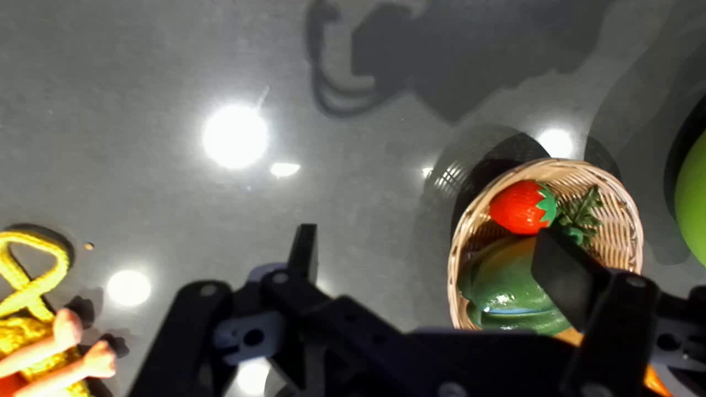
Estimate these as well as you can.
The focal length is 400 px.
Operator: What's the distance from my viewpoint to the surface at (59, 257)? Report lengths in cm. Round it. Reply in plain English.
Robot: Maybe 34 cm.
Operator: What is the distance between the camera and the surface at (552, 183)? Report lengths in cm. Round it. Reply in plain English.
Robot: Its depth is about 34 cm.
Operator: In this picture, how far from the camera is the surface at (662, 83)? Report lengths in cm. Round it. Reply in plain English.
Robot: Somewhere near 34 cm.
